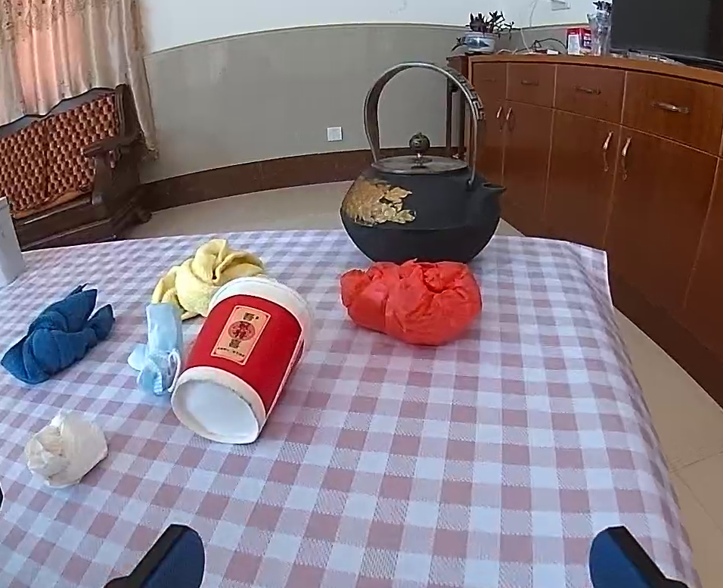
<question>Camera-to-point at [575, 490] range, in metres? Just the number.</question>
<answer>0.191</answer>
<question>i need the depth for the point at [382, 6]
Use metres. Just the number.</question>
<answer>2.345</answer>
<question>Is the point at [499, 303] less than 0.8 metres out from the lens?</question>
<answer>yes</answer>
